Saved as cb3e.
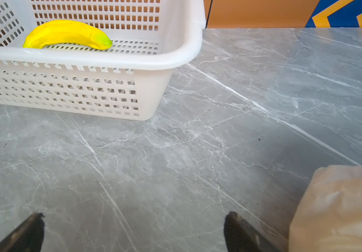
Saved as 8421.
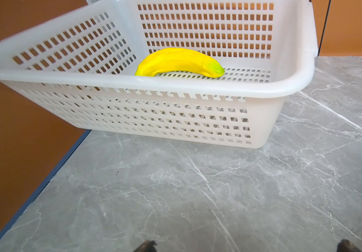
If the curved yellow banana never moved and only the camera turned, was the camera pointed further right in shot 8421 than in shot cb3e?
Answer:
no
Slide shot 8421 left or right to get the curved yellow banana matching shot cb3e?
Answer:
left
